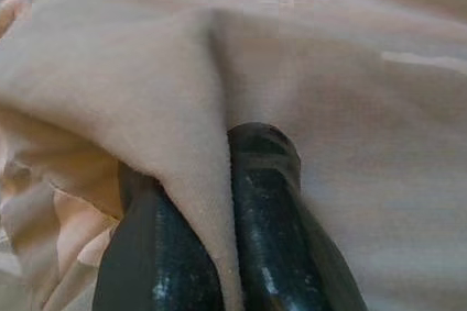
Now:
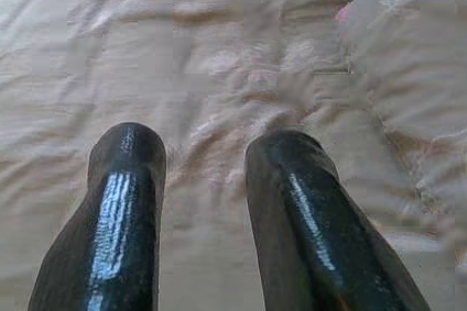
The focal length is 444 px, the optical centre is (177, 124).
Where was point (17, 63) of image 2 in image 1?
out of view
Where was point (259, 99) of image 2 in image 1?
out of view
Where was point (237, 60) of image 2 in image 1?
out of view
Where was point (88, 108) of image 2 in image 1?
out of view
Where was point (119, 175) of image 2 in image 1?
on the gripper
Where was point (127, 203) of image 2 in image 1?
on the gripper
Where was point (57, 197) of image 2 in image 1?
out of view
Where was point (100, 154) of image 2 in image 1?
on the gripper
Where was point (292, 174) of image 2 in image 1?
on the gripper
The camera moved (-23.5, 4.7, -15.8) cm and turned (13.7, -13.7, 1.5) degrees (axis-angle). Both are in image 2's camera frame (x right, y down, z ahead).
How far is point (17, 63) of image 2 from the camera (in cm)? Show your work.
Match in image 1: out of view, so can't triangulate
Estimated depth ≈ 65.9 cm
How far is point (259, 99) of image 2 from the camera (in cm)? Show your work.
Match in image 1: out of view, so can't triangulate
Estimated depth ≈ 58.7 cm
